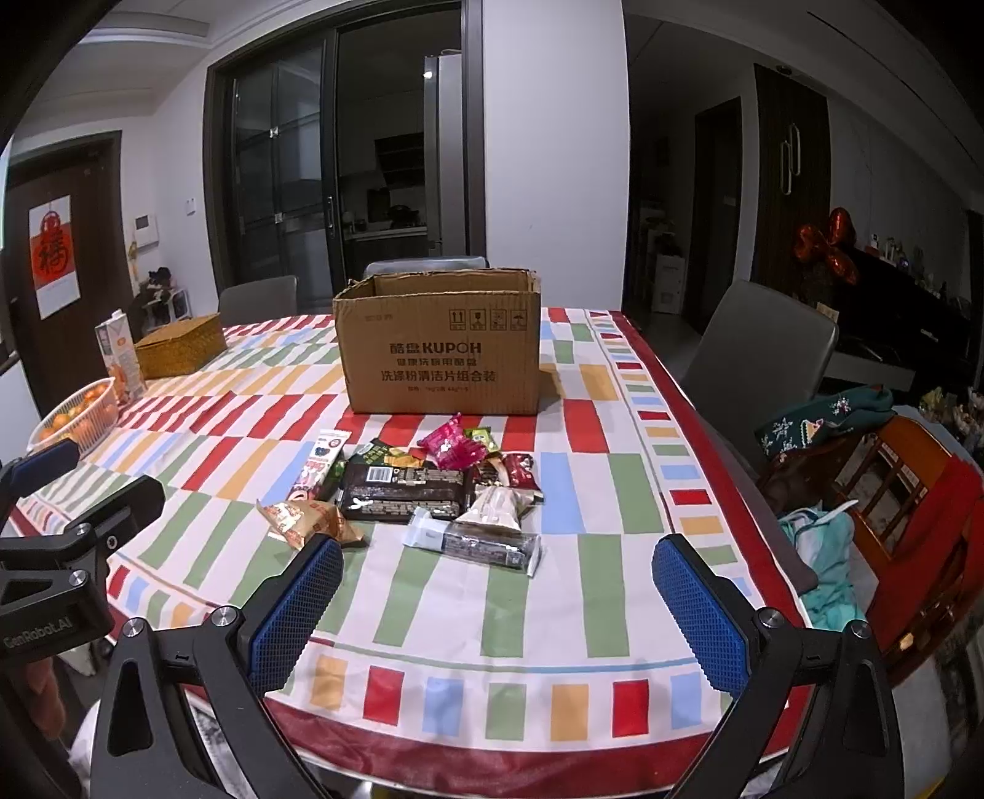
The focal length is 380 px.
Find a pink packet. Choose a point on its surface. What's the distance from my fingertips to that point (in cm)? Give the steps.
Where the fingertips would meet: at (500, 528), depth ≈ 12.9 cm
Pink packet: at (452, 450), depth ≈ 35.7 cm
Ahead = object depth − fingertip depth = 35.7 − 12.9 = 22.8 cm
Right of the fingertips ≈ -4.3 cm
Down from the fingertips ≈ -1.1 cm
Total distance = √(ahead² + right² + down²) = √(22.8² + (-4.3)² + (-1.1)²) = 23.2 cm
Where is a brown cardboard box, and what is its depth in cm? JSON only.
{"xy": [432, 342], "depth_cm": 40.4}
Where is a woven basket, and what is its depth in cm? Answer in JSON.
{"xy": [179, 348], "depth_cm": 60.2}
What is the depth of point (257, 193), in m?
1.455
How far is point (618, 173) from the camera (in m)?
1.252
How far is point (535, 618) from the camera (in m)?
0.232
